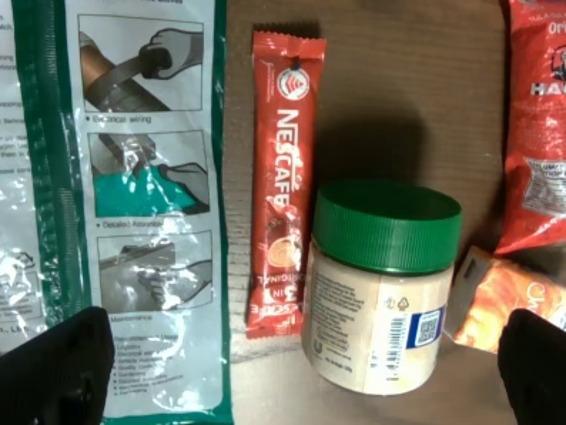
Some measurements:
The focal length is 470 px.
Which way is the green-lidded jar located at x=387, y=231, left or right of the gripper jaws? Answer in JSON.
Answer: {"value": "right"}
Is the gap between the fingertips and the red packet located at x=288, y=57 smaller than 10 inches? Answer in JSON.
Answer: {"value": true}
distance from camera to the green-lidded jar located at x=387, y=231 (inches)? Answer in JSON.
Answer: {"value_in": 7.2}
